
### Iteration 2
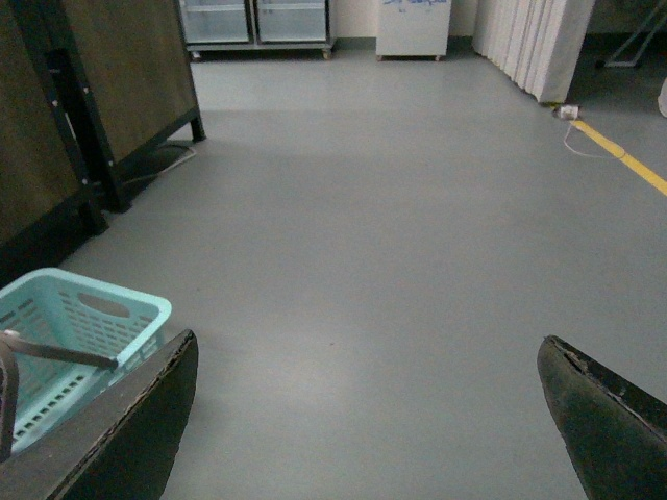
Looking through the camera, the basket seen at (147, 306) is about 0.632 meters away.
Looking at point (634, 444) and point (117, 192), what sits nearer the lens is point (634, 444).
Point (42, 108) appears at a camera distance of 0.950 meters.
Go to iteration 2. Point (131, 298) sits 0.638 meters from the camera.
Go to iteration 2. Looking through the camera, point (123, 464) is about 0.070 meters away.

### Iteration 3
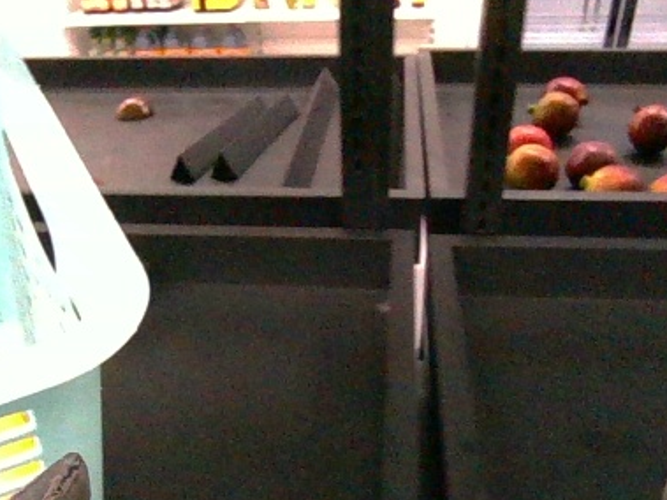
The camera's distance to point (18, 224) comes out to 0.375 meters.
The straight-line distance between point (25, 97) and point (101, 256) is 0.127 meters.
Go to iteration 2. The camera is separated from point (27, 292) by 0.674 meters.
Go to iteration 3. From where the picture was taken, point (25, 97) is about 0.323 meters away.
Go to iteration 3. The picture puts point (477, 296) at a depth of 0.876 meters.
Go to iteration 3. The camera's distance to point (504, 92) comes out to 0.785 meters.
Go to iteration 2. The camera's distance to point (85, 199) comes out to 1.113 meters.
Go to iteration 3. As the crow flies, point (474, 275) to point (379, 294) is 0.122 meters.
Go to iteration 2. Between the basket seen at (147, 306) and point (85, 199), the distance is 0.657 meters.
